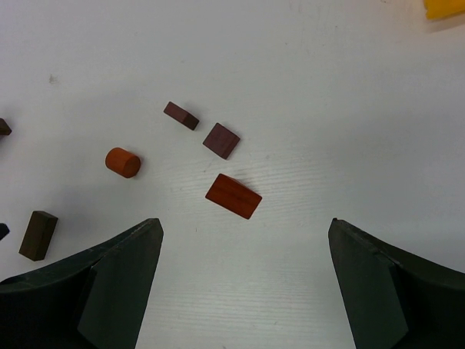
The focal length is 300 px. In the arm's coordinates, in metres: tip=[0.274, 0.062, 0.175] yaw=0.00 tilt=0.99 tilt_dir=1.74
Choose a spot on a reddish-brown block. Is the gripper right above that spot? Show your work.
Reddish-brown block: pixel (229, 194)
Going straight down, the gripper lands at: (288, 221)
Offset right in the picture ≈ -0.056 m
Offset up in the picture ≈ 0.028 m
Picture right, in the arm's axes = (cos(yaw), sin(yaw)) = (cos(0.00), sin(0.00)) = (1.000, 0.000)
Picture up, in the arm's axes = (-sin(yaw), cos(yaw)) = (0.000, 1.000)
Move = offset right · picture right + offset up · picture up = -0.056 · (1.000, 0.000) + 0.028 · (0.000, 1.000) = (-0.056, 0.028) m
Goal = tip + move = (0.274, 0.062) + (-0.056, 0.028) = (0.218, 0.090) m
Distance to move = √((-0.056)² + 0.028²) = 0.063 m
Lined up (within 0.02 m)? 0.063 ≥ 0.02, so no
